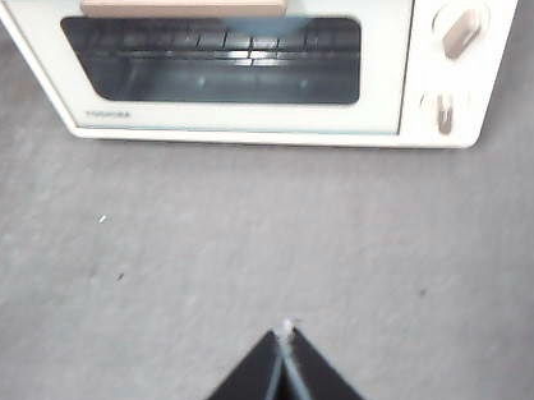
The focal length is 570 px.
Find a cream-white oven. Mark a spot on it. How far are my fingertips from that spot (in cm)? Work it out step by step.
Where the fingertips would meet: at (286, 343), depth ≈ 13.4 cm
Cream-white oven: at (230, 35), depth ≈ 41.7 cm
Ahead = object depth − fingertip depth = 41.7 − 13.4 = 28.3 cm
Right of the fingertips ≈ -4.1 cm
Down from the fingertips ≈ -16.8 cm
Straight-line distance = √(ahead² + right² + down²) = √(28.3² + (-4.1)² + (-16.8)²) = 33.2 cm
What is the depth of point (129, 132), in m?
0.518
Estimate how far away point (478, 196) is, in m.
0.494
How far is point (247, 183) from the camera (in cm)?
51.9
